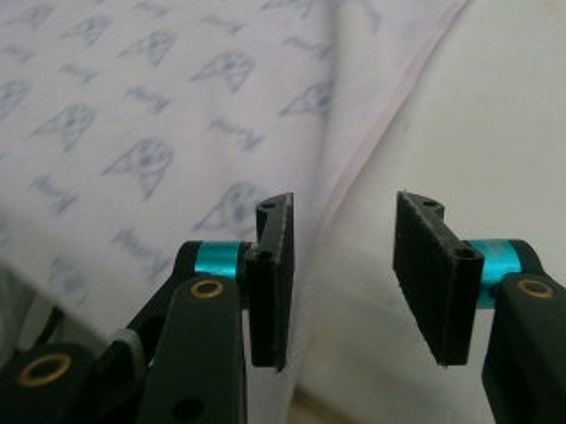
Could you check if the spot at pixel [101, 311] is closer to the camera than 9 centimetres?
no
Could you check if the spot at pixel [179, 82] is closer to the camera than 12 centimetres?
no
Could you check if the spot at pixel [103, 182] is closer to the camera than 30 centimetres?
yes
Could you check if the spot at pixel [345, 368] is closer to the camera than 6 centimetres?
no
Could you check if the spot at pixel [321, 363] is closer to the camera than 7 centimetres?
no
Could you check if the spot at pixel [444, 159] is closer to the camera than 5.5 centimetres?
no
